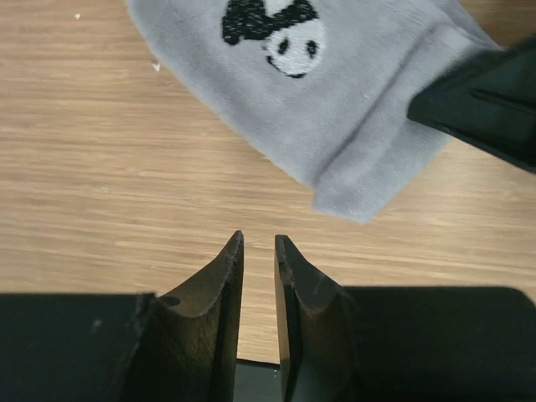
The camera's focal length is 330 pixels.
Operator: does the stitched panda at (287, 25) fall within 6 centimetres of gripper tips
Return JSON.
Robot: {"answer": false}
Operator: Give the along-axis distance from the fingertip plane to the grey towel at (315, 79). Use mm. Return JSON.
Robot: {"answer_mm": 105}
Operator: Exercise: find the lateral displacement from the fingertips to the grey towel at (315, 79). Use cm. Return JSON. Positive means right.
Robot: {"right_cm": 3.3}
